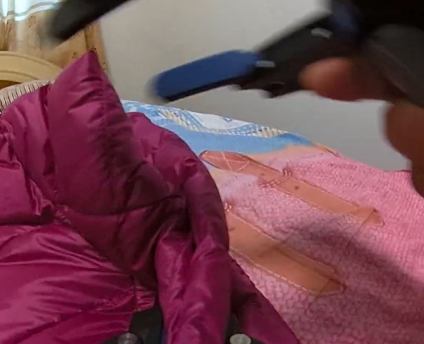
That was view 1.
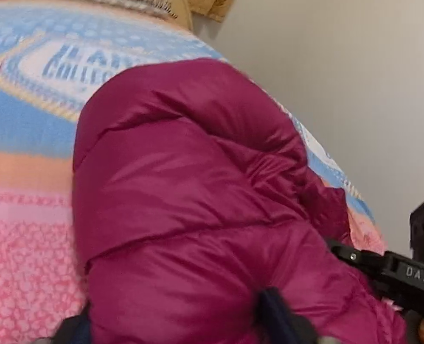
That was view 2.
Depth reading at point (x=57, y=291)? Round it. 11 cm.
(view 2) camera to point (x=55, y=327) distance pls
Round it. 9 cm.
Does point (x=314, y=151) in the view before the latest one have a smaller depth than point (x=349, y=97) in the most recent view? Yes.
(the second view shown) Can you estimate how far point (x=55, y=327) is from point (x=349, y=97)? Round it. 158 cm.
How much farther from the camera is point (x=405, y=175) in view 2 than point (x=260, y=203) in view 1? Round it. 76 cm.
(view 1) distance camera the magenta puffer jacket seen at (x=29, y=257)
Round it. 13 cm.
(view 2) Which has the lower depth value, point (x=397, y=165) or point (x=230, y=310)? Point (x=230, y=310).
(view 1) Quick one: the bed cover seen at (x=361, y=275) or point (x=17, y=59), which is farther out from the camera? Point (x=17, y=59).
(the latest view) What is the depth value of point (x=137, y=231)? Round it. 10 cm.
